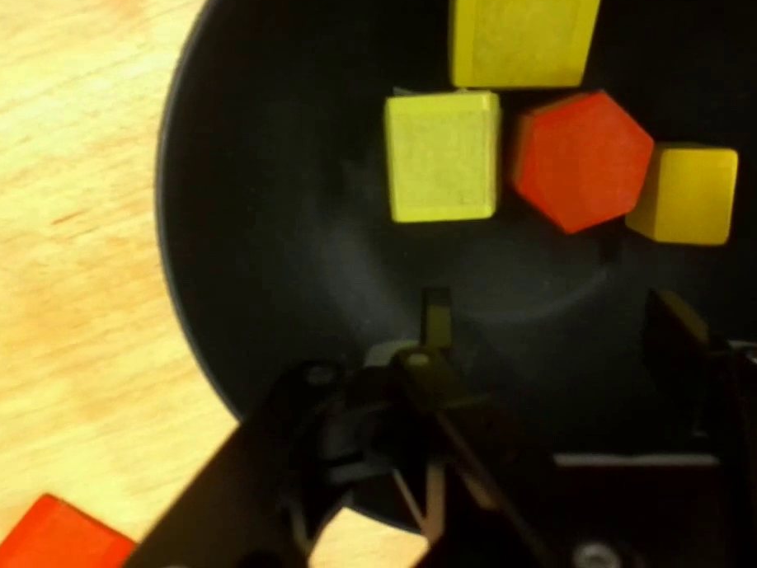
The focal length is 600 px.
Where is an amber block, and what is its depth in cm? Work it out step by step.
Location: (694, 196)
Endpoints: (676, 244), (687, 146)
Span in pixels = sqrt((687 - 676)^2 + (244 - 146)^2) = 99 px
Actual span ≈ 2.8 cm
Distance = focal length * actual span / span in pixels = 600 * 2.8 / 99 = 17.0 cm
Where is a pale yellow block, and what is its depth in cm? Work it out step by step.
Location: (443, 160)
Endpoints: (441, 93), (448, 221)
Span in pixels = sqrt((448 - 441)^2 + (221 - 93)^2) = 128 px
Actual span ≈ 3.5 cm
Distance = focal length * actual span / span in pixels = 600 * 3.5 / 128 = 16.4 cm
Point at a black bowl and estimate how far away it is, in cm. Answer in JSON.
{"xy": [249, 181], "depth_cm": 16.5}
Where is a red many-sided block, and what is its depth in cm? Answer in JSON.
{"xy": [583, 164], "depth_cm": 16.9}
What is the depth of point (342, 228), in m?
0.196
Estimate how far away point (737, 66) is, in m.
0.160
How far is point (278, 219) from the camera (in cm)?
17.8
